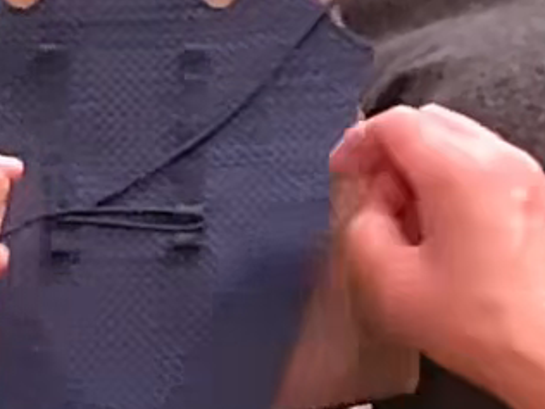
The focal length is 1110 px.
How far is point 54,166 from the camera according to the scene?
0.47 metres

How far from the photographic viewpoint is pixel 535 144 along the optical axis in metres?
0.46

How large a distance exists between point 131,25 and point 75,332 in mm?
137

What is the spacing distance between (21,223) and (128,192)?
0.05m

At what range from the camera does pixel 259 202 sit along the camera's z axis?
1.553 ft

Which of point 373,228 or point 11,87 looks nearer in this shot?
point 373,228

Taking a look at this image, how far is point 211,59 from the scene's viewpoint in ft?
1.59

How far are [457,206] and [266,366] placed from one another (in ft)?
0.42

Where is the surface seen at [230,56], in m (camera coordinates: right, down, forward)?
(-0.019, -0.065, 0.487)

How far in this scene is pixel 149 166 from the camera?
0.47 meters

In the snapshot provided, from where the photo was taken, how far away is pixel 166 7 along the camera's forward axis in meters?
0.49

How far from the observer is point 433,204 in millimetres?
389

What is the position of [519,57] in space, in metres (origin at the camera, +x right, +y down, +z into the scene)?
(0.103, -0.061, 0.476)

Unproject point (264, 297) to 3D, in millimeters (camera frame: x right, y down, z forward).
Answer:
(-3, 39, 469)

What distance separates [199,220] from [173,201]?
14 mm

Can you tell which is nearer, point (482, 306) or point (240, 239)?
point (482, 306)

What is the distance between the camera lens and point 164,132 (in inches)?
18.83

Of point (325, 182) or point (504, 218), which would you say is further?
point (325, 182)

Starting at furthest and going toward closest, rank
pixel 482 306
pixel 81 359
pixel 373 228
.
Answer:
pixel 81 359 → pixel 373 228 → pixel 482 306

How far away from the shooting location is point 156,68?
483 mm

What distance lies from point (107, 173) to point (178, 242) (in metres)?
0.04

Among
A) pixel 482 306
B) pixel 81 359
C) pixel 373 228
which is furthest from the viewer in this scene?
pixel 81 359

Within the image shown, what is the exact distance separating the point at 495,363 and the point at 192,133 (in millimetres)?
174
